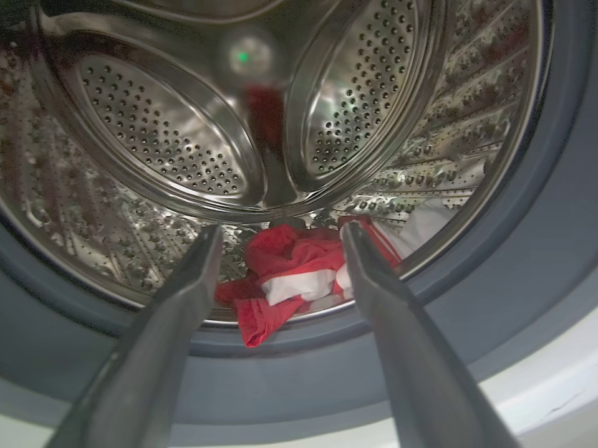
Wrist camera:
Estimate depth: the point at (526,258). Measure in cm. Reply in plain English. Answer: It's roughly 19 cm from the lens.
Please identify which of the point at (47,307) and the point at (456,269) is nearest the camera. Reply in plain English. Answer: The point at (47,307) is closer to the camera.
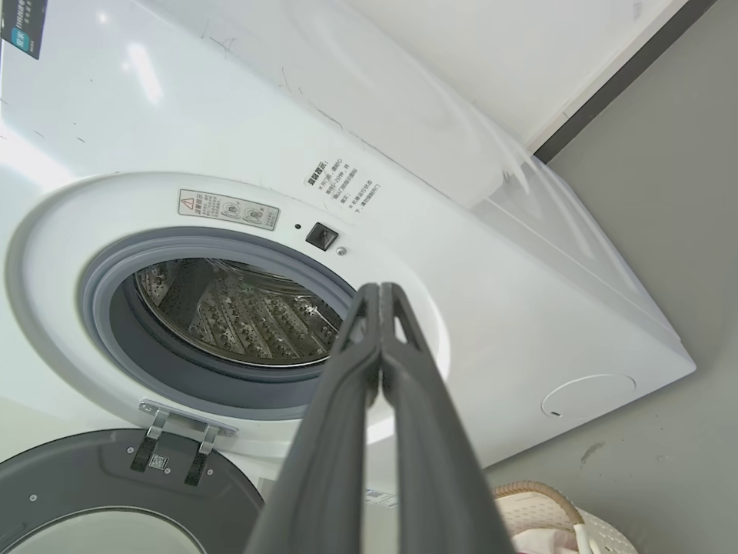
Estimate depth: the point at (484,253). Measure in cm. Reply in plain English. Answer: It's roughly 32 cm from the lens.
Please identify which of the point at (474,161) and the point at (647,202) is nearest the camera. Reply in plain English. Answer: The point at (474,161) is closer to the camera.
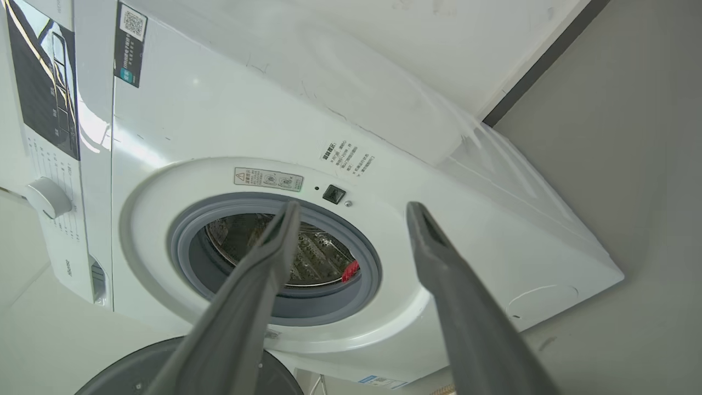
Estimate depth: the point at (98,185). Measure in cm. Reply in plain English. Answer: It's roughly 33 cm from the lens.
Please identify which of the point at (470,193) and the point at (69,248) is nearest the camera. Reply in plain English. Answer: The point at (470,193) is closer to the camera.
